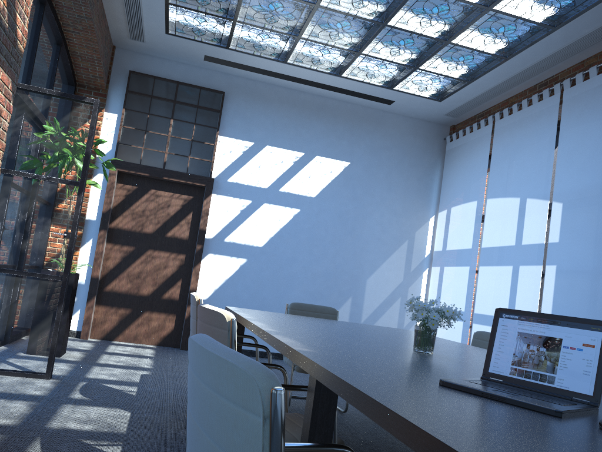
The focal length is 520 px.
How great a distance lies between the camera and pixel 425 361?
2.37 m

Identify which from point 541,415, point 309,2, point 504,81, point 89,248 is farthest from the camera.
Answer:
point 89,248

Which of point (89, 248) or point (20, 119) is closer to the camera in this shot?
point (20, 119)

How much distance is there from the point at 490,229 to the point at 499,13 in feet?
8.88

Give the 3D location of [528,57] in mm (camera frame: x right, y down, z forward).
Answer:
(2568, -2139, 5888)

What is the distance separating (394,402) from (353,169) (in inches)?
272

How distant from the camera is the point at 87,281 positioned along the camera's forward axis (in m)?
7.00

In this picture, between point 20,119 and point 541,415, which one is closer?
point 541,415

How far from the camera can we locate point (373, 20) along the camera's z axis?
18.4 ft

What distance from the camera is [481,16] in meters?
5.23

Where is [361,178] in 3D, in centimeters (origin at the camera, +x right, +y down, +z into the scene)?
(93, -106, 803)

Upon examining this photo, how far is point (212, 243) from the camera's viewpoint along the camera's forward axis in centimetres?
743

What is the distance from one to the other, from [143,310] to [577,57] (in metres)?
6.18

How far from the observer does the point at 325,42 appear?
6237mm

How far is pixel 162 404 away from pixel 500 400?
320cm

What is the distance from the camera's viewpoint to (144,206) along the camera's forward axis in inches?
286

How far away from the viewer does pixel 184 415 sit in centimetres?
391

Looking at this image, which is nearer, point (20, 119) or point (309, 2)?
point (20, 119)

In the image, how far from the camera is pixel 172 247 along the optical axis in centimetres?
735

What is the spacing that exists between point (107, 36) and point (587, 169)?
5.86m

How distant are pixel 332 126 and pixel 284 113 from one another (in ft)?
2.49

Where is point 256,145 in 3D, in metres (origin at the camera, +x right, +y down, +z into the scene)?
(-0.66, -1.48, 7.65)

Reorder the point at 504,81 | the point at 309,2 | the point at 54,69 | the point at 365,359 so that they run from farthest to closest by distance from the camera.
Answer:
1. the point at 504,81
2. the point at 54,69
3. the point at 309,2
4. the point at 365,359
